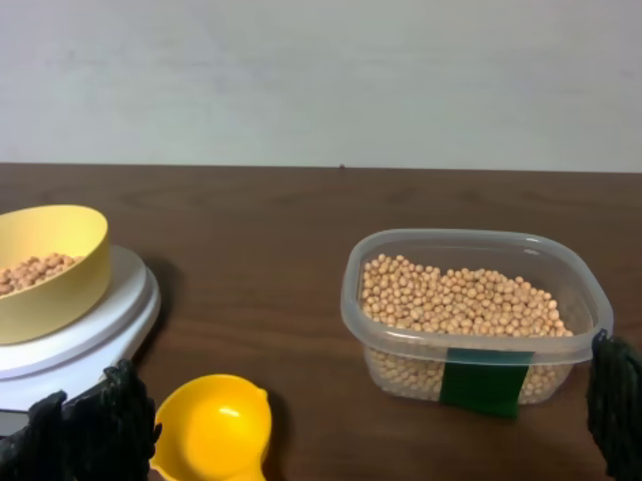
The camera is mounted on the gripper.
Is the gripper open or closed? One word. Open
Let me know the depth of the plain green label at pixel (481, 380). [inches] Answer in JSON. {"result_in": 9.7}
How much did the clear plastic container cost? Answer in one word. Unknown
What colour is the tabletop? Dark brown
